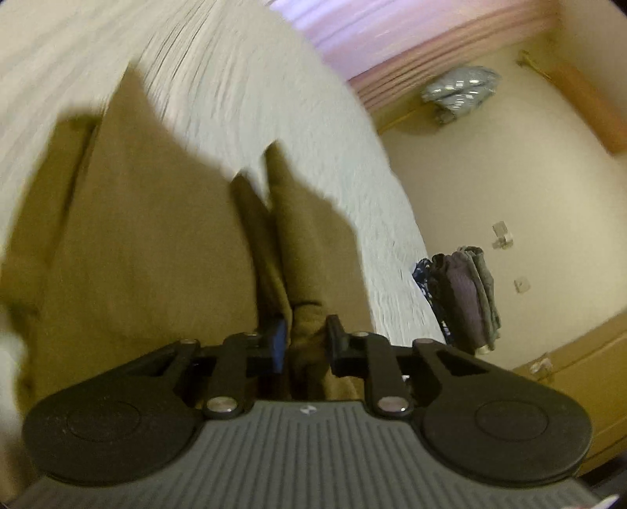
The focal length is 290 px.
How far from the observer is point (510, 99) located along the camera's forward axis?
177.9 cm

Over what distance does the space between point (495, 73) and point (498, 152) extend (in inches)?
26.02

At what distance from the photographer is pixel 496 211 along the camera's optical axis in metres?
1.76

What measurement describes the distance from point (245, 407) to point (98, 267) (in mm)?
90

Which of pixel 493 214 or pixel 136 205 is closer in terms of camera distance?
pixel 136 205

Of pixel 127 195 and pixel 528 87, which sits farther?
pixel 528 87

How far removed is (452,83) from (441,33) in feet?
1.30

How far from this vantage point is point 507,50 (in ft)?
5.05

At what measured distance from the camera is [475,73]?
1624mm

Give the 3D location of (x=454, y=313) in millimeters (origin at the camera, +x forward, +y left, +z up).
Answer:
(751, -404, -170)

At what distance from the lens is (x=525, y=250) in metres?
1.60

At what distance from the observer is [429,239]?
201.5 cm

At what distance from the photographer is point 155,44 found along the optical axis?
0.20 meters

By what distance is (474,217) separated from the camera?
1.85m

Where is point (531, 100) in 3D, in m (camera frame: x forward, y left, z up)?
(1.665, -1.822, 1.288)

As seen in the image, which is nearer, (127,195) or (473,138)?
(127,195)

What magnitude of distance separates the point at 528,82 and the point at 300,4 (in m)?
2.02
